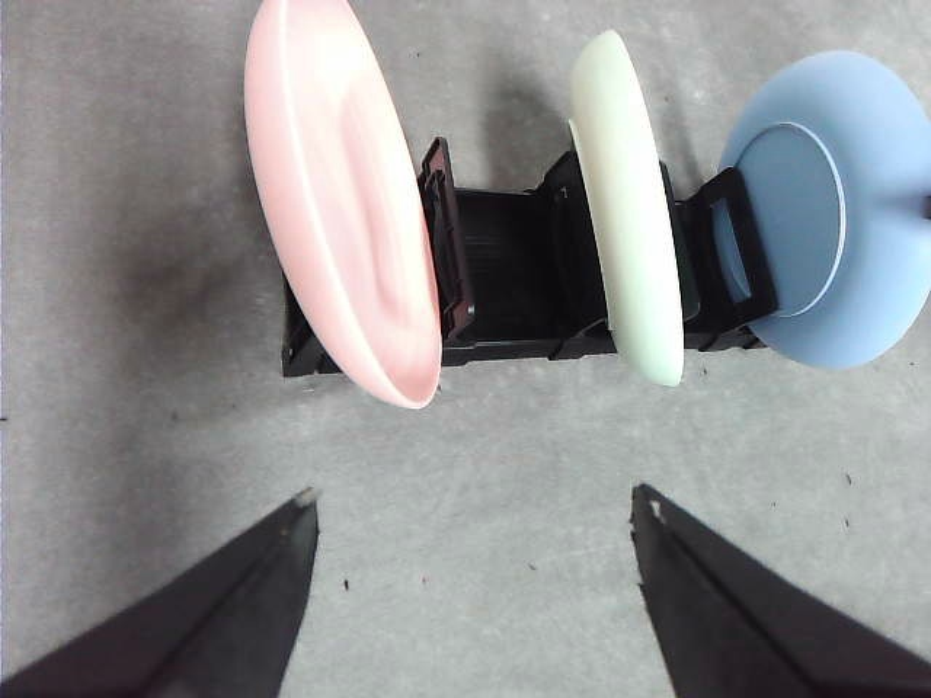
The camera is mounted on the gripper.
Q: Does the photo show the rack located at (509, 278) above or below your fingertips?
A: In the photo, the rack located at (509, 278) is above the fingertips.
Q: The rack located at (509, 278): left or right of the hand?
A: The answer is right.
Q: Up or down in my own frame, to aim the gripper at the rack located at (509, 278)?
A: The gripper should go down.
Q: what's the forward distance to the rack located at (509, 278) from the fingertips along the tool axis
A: 31.7 centimeters.
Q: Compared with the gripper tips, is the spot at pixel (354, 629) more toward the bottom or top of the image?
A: The spot at pixel (354, 629) is nearer the bottom of the image than the gripper tips.
